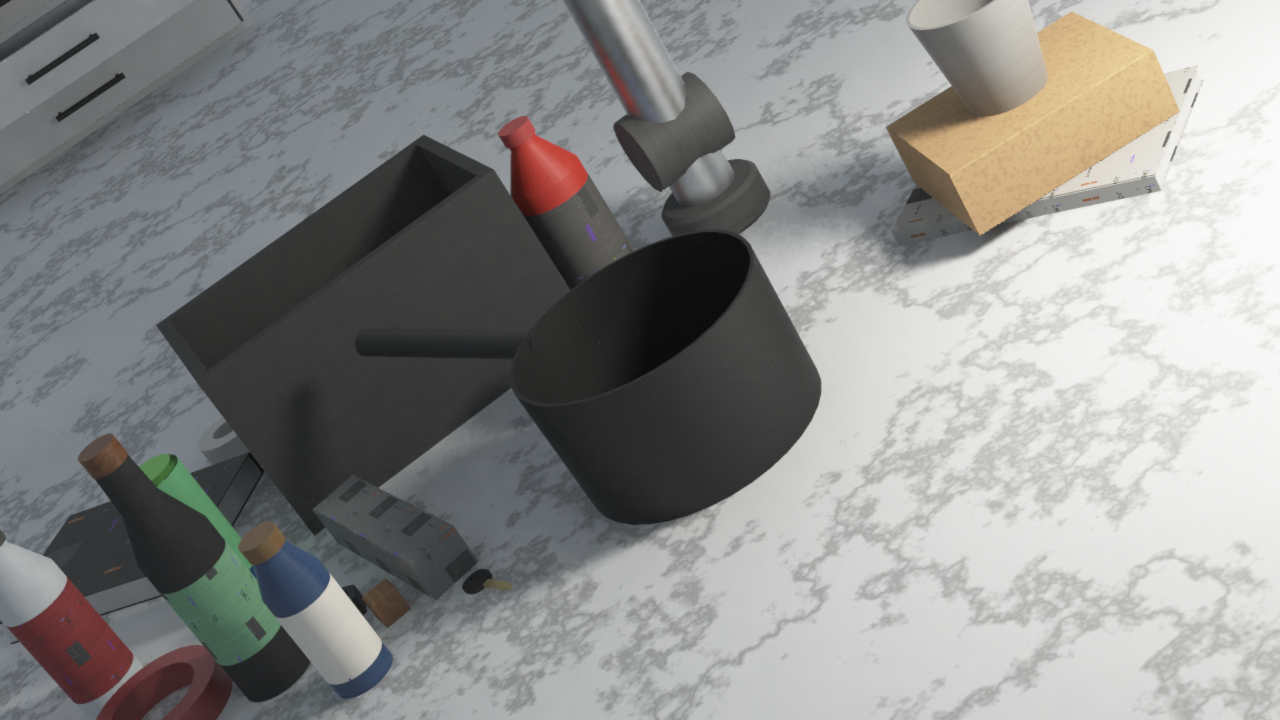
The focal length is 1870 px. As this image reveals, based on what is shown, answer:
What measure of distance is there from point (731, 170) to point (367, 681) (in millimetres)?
578

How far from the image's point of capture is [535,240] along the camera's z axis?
1.594 meters

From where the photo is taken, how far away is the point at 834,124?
172.4 centimetres

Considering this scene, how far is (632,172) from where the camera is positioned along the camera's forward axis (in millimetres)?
1880

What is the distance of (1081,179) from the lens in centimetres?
138.1

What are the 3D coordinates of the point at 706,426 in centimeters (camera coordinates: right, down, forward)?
(4.5, 4.5, 127.6)

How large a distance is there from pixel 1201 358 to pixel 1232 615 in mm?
235

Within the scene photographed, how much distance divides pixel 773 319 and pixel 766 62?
0.690 m

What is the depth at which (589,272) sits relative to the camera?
163.9 cm

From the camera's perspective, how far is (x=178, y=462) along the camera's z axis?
1.511 meters

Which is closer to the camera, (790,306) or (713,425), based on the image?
(713,425)

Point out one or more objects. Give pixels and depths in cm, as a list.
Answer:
- block (386, 603): 138.9 cm
- bottle (561, 204): 160.7 cm

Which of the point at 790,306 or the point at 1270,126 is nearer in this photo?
the point at 1270,126

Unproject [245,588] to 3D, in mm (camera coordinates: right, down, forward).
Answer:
(-290, 168, 1372)

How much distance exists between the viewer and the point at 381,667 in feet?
4.398

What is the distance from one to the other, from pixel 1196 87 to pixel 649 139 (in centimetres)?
45.0

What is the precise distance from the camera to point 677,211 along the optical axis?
65.11 inches

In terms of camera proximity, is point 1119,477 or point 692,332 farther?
point 692,332
